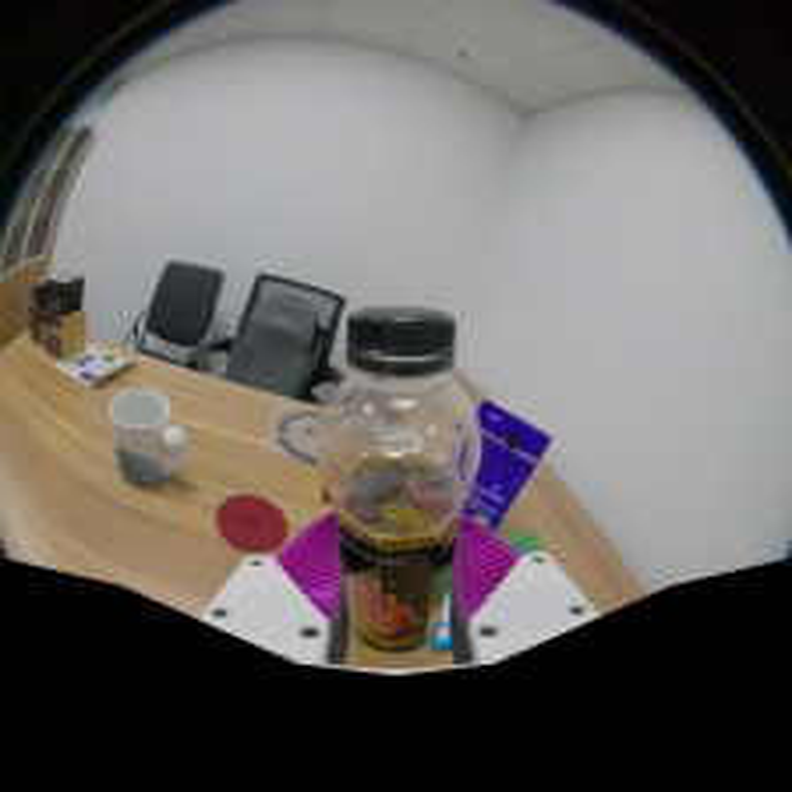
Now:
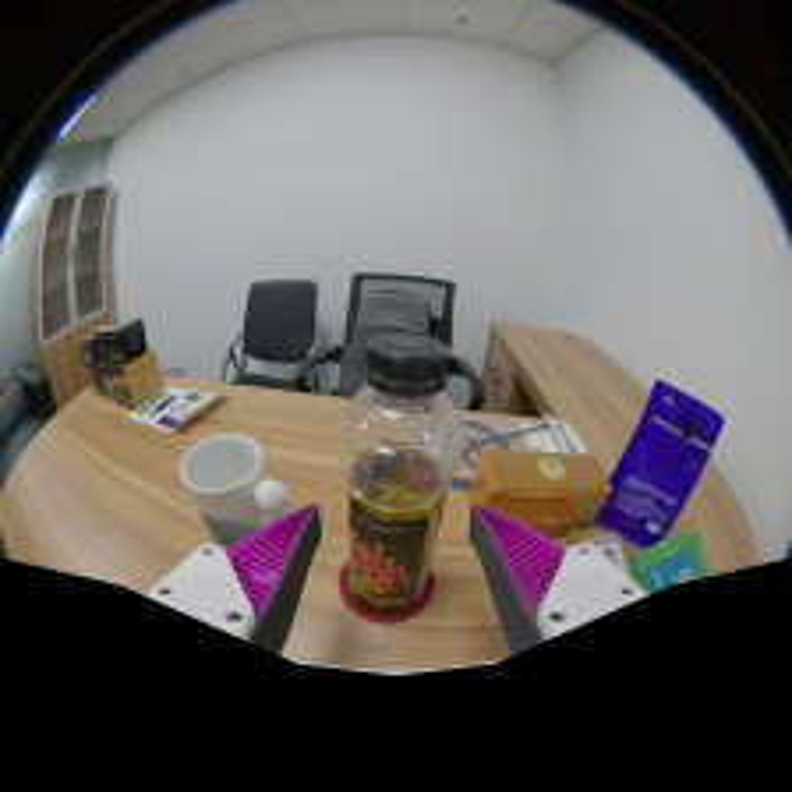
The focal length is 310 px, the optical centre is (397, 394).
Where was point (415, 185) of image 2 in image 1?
[338, 201]
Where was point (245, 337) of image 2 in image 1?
[150, 313]
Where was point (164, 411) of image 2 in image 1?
[84, 367]
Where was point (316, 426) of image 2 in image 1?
[205, 400]
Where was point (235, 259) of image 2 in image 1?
[160, 234]
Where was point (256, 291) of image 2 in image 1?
[170, 271]
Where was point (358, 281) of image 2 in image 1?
[261, 280]
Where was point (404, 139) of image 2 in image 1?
[345, 156]
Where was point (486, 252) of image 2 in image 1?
[384, 276]
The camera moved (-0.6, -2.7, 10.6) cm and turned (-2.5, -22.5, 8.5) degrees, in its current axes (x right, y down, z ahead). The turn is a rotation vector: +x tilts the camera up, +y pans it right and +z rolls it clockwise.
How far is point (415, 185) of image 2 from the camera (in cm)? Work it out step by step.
Match in image 1: (338, 201)
Lens distortion: too large to triangulate
Depth ≈ 129.1 cm
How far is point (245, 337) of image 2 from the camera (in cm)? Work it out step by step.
Match in image 1: (150, 313)
Lens distortion: too large to triangulate
Depth ≈ 139.7 cm
